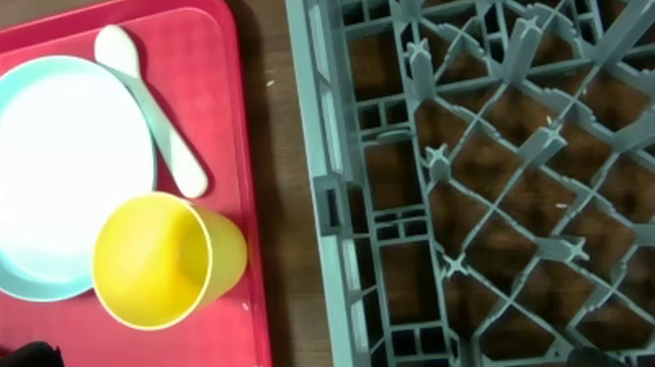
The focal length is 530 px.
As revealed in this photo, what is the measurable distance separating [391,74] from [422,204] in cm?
8.9

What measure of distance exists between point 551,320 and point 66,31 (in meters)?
0.406

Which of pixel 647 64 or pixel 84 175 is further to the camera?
pixel 84 175

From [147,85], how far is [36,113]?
97mm

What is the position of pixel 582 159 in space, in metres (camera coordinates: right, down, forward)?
(0.152, -0.015, 0.320)

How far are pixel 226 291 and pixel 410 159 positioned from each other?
145 mm

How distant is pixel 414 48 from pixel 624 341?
20.7 centimetres

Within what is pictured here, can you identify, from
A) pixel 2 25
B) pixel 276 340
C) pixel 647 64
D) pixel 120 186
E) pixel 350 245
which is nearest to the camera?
pixel 350 245

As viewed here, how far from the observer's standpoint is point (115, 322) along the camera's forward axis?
15.16 inches

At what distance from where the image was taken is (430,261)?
337 mm

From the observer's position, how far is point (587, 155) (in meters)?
0.319

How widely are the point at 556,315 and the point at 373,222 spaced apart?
0.395ft

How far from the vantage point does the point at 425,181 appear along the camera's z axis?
33.3cm

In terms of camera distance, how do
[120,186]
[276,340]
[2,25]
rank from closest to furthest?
[276,340]
[120,186]
[2,25]

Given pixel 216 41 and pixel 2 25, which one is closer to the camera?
pixel 216 41

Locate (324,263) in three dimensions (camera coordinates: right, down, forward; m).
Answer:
(-0.002, 0.038, 0.254)

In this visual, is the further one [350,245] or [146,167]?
[146,167]

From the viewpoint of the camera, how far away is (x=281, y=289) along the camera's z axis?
14.20 inches

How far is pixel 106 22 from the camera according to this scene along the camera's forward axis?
40.5 centimetres

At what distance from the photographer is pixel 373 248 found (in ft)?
1.097

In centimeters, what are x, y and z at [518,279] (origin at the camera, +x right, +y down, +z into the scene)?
(11.3, 5.7, 31.7)

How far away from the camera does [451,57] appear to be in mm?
332

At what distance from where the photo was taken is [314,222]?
359 mm
